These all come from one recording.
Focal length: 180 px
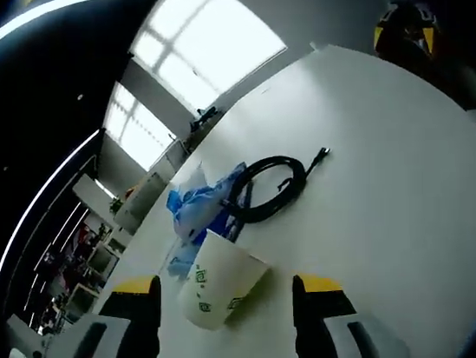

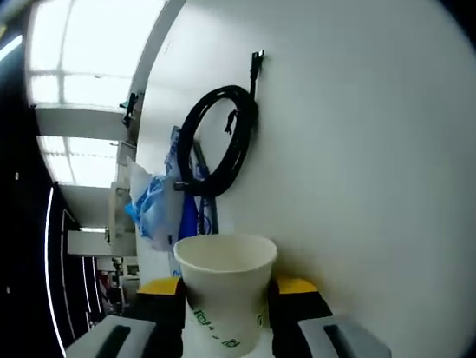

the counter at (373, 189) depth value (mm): 76
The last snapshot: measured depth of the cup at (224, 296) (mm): 79
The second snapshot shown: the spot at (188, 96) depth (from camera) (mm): 321
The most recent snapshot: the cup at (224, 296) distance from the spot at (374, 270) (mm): 81
